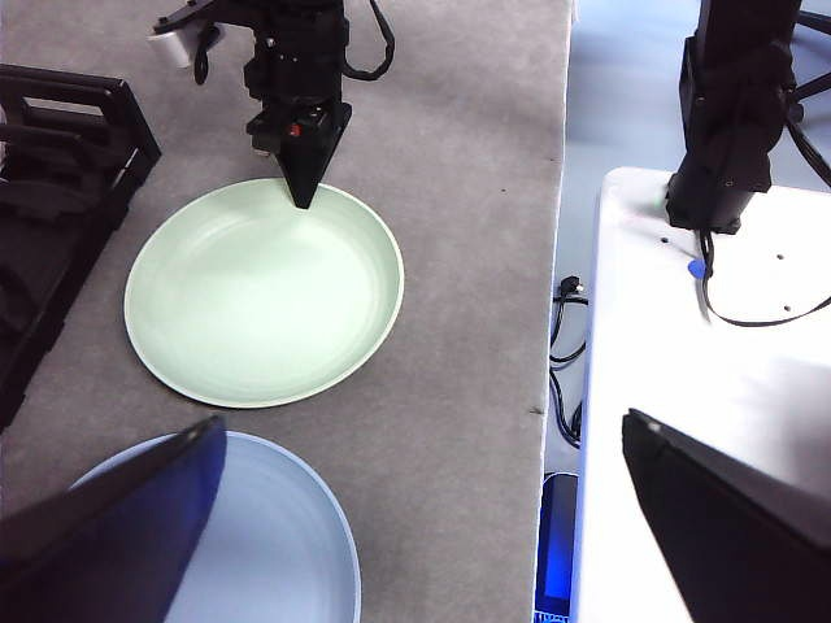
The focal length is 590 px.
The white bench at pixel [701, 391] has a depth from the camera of 42.2 cm.
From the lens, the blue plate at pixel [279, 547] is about 35.6 cm away.
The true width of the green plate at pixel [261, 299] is 20.1 cm.
